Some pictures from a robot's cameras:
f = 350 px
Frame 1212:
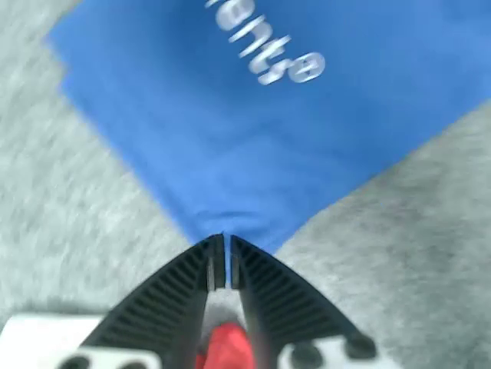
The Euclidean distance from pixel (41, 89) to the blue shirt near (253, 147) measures 0.121 m.
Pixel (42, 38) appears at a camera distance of 0.183 m.
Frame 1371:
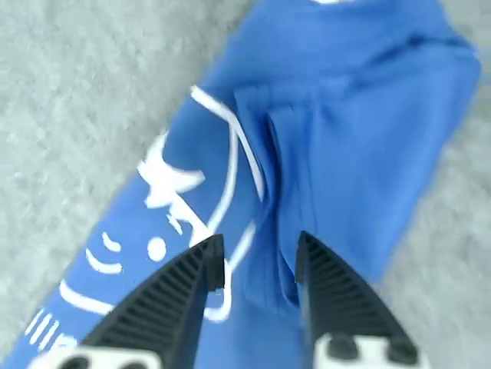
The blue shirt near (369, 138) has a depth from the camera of 0.167 m.
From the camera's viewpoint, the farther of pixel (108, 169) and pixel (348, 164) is pixel (108, 169).
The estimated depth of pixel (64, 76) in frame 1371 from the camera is 0.206 m.
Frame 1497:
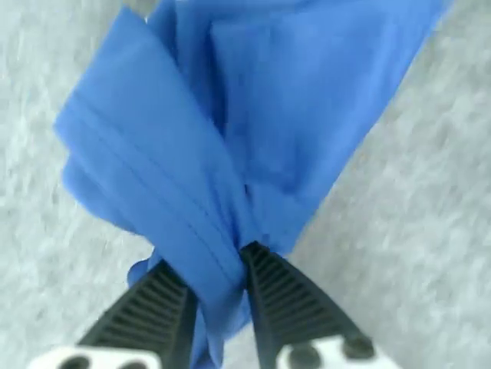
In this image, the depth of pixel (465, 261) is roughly 0.190 m.
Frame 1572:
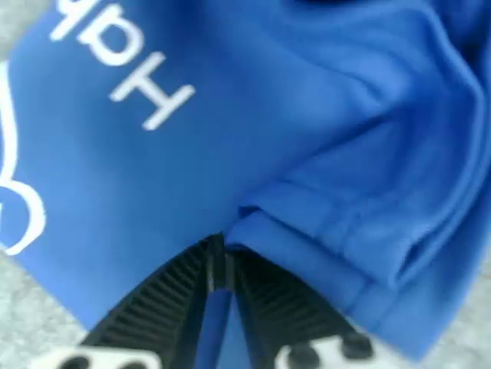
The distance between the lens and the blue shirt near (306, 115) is 0.121 m.
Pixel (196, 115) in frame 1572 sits 0.127 m from the camera.
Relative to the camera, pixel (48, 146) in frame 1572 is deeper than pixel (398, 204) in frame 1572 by 0.021 m.
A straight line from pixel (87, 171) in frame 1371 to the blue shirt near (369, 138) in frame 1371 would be 0.157 m long.
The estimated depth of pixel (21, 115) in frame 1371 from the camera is 0.213 m.
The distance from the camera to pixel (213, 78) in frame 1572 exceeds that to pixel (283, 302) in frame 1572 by 0.030 m.
